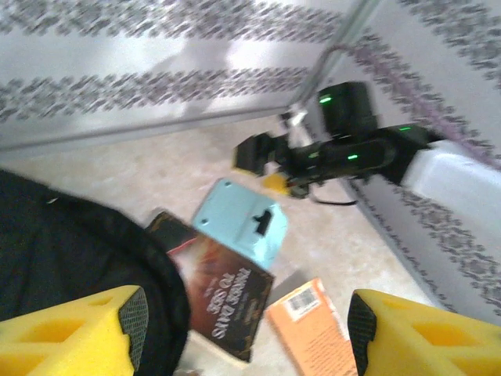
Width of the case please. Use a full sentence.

Edge to edge, the case spans 6.0 inches.

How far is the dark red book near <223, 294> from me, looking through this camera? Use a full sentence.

The dark red book near <223, 294> lies at roughly 17.3 inches from the camera.

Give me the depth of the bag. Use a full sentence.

The camera's distance to the bag comes out to 12.4 inches.

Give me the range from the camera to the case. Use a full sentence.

From the viewpoint of this photo, the case is 19.6 inches away.

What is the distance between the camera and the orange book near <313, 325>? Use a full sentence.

The camera is separated from the orange book near <313, 325> by 17.7 inches.

